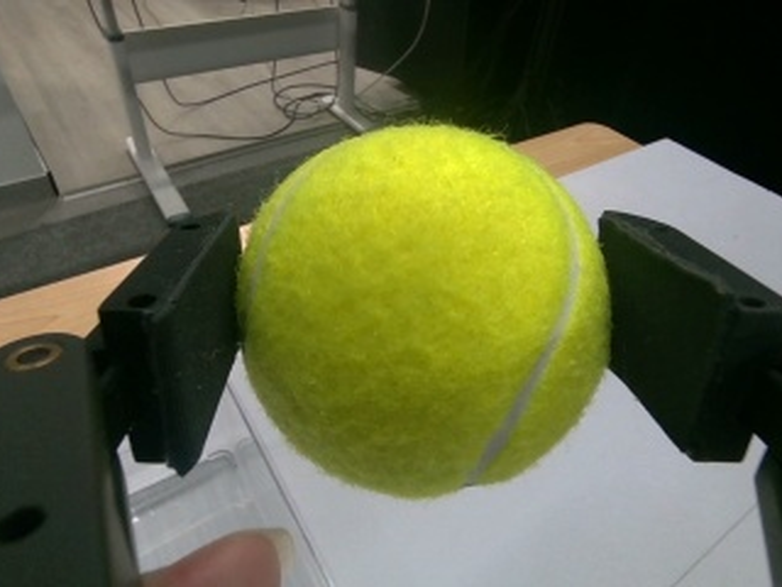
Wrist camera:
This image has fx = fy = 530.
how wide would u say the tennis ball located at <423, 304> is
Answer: 2.6in
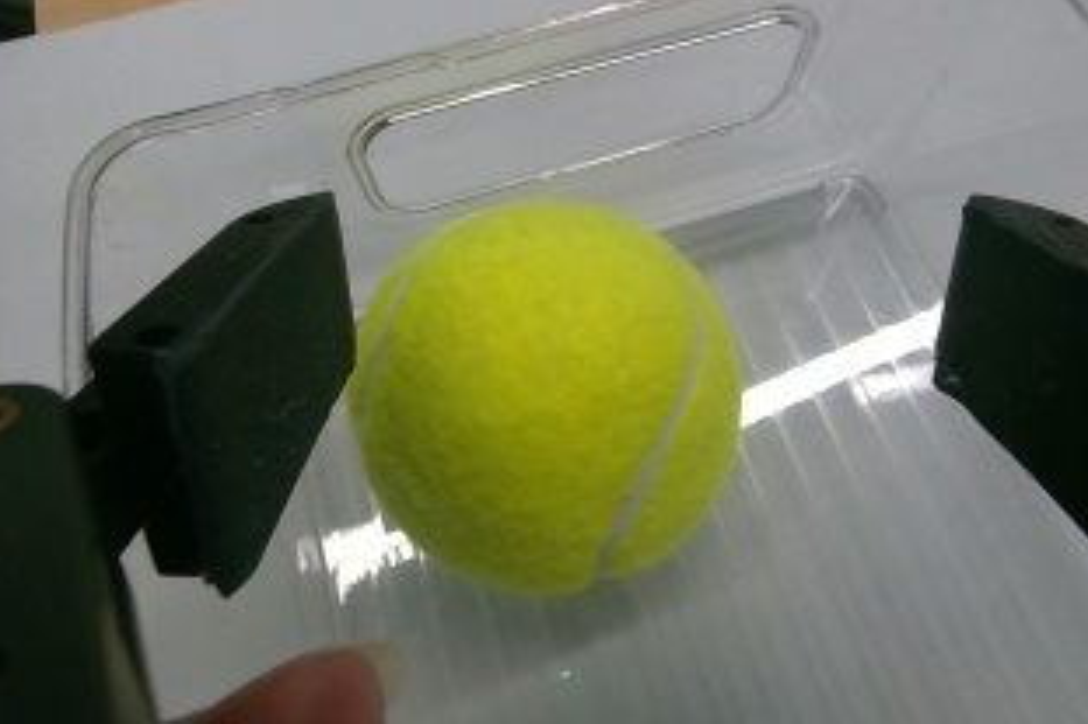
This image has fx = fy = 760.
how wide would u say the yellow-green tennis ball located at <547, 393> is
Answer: 2.4in
